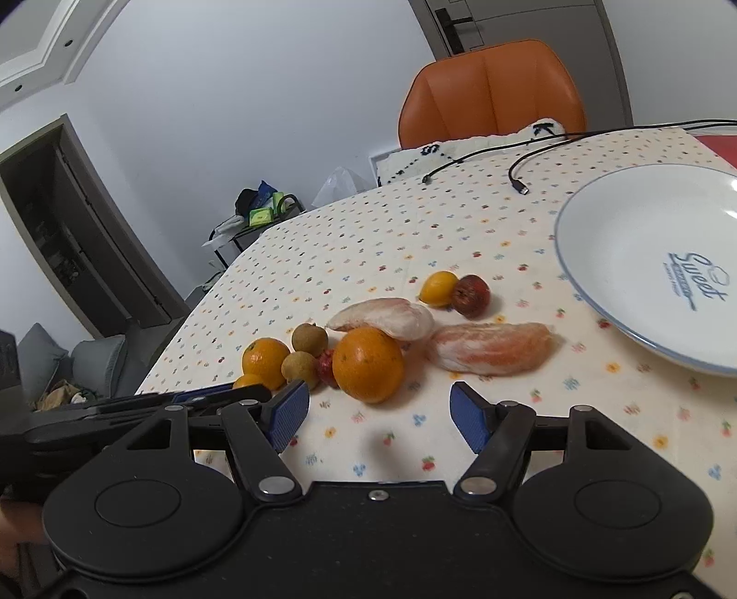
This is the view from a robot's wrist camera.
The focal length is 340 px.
**Estimate the camera's range to the small yellow fruit located at (438,287). Answer in a sentence.**
The small yellow fruit located at (438,287) sits about 23.0 centimetres away.

**How far is the small yellow fruit located at (438,287) away from the dark red fruit located at (470,296)? Tell me briefly.**
About 2.7 centimetres apart.

**From this vantage point, how far off is the dark red fruit located at (470,296)? Answer in a sentence.**
The dark red fruit located at (470,296) sits about 21.1 centimetres away.

**depth from camera for the spot at pixel (403,47)
Tell me briefly.**
Around 127.1 centimetres.

**Estimate depth: the white plate located at (645,257). Answer in a sentence.**
The camera is 18.0 centimetres from the white plate located at (645,257).

**Give me the direct distance from the white plate located at (645,257) to the spot at pixel (557,322). Answer in a sentence.**
I get 8.6 centimetres.

**distance camera the spot at pixel (580,204)
Tell me briefly.**
Estimated at 20.5 centimetres.

**Which of the two, the spot at pixel (557,322) or the spot at pixel (443,527), is further from the camera? Answer in a sentence.**
The spot at pixel (557,322) is further away.

